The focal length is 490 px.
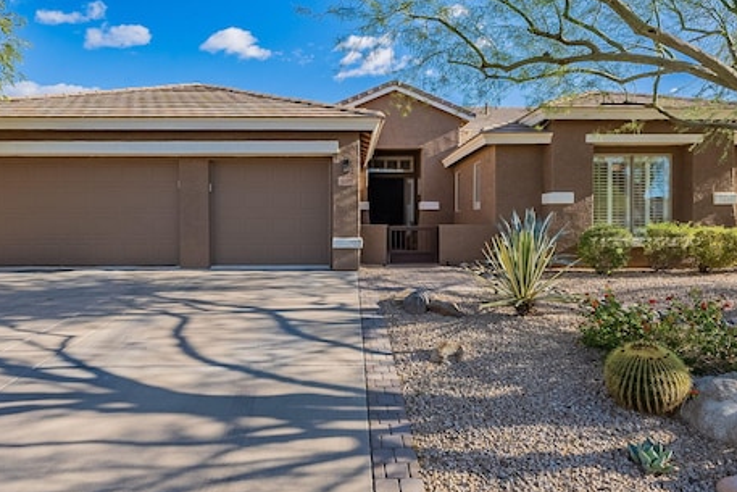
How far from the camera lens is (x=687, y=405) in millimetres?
3774

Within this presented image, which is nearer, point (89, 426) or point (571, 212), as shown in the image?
point (89, 426)

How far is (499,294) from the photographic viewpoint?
278 inches

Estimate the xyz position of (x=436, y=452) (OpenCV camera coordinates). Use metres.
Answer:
(0.44, 1.34, 3.27)

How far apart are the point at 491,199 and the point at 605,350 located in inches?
333

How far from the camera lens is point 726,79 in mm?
5093

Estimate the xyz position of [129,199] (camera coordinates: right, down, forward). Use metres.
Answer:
(-5.58, -1.10, 11.23)

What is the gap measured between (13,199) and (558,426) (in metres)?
12.4

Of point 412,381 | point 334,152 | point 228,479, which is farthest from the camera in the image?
point 334,152

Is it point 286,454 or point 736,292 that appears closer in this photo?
point 286,454

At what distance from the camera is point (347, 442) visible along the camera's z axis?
337 centimetres

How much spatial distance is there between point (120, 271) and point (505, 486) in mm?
10207

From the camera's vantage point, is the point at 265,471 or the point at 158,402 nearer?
the point at 265,471

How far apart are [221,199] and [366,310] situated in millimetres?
5645

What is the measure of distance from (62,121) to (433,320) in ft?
30.4

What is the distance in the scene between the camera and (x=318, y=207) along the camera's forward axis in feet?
37.4

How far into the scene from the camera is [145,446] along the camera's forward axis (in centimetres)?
327

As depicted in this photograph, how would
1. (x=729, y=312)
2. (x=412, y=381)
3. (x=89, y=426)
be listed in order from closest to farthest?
(x=89, y=426), (x=412, y=381), (x=729, y=312)

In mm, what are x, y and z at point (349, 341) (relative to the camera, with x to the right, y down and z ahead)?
(-232, 1099, 5736)

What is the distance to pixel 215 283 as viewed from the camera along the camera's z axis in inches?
371

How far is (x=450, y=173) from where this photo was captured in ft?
60.0

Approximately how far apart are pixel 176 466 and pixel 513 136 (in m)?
11.3

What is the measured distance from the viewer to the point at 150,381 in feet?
14.4
